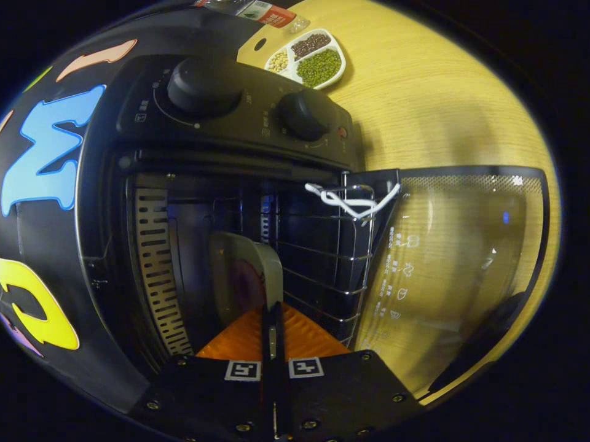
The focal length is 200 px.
Depth to the electric oven seen at (238, 116), please.
7.7 centimeters.
distance camera point (298, 325)
10.3 centimeters.
For point (254, 335) and point (393, 271), whose distance to the camera is larger?
Point (393, 271).
